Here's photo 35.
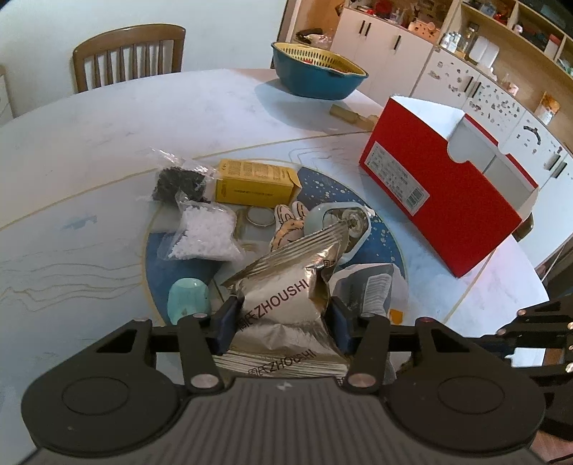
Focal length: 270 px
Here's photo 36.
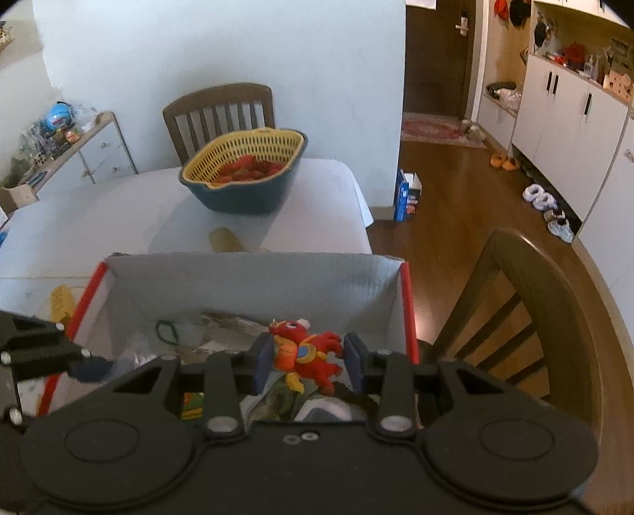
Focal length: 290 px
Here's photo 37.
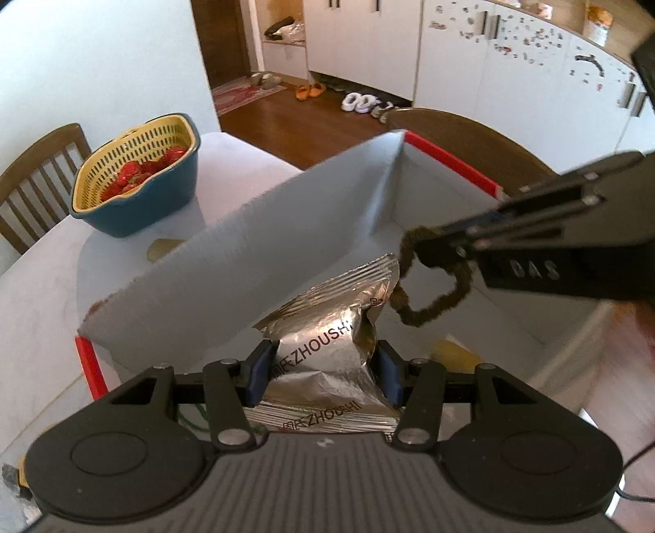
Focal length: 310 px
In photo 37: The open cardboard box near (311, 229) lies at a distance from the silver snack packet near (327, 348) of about 0.130 m.
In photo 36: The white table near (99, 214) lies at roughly 0.466 m from the camera.
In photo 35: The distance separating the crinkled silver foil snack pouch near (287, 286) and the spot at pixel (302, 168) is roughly 0.218 m.
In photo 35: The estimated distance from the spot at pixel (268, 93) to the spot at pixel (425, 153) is 0.301 m.
